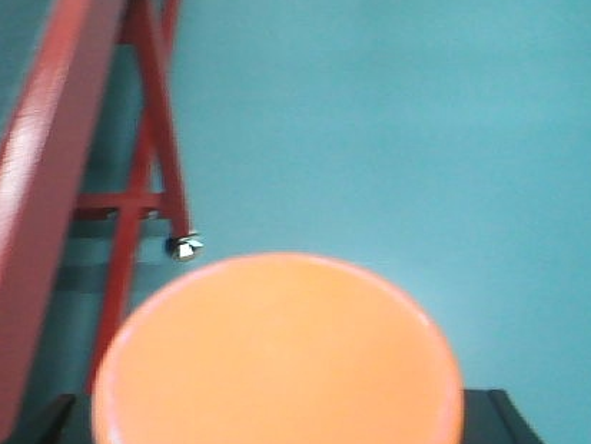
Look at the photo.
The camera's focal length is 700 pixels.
the orange cylinder seen at (279, 413) distance to camera (m) ... 0.10
the spot at pixel (590, 238) distance to camera (m) ... 1.46
the spot at pixel (242, 13) distance to camera (m) ... 2.03
the spot at pixel (113, 202) distance to camera (m) ... 1.37
the spot at pixel (223, 322) distance to camera (m) ... 0.11
the spot at pixel (113, 294) distance to camera (m) ... 1.25
